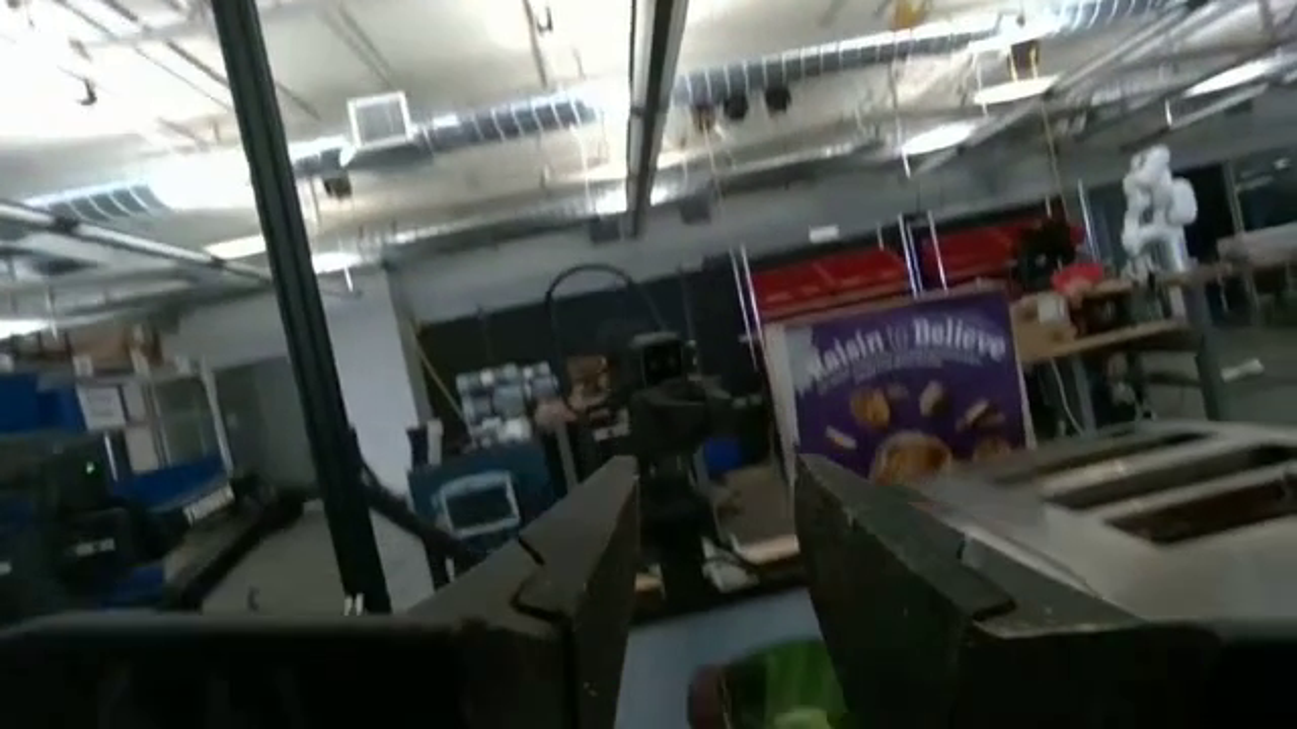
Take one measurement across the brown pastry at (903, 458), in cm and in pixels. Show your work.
Physical span ≈ 6.5 cm
Edges: (874, 458), (951, 458)
Span in pixels = 951 - 874 = 77 px
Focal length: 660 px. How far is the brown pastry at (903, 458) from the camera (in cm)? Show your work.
Distance from the camera = focal length × physical span / span in pixels = 660 × 6.5 / 77 = 55.7 cm
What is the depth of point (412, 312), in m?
4.698
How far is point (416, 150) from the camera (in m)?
4.081
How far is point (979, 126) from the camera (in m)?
4.595
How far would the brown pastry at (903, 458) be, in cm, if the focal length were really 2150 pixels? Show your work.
Distance from the camera = focal length × physical span / span in pixels = 2150 × 6.5 / 77 = 181.5 cm
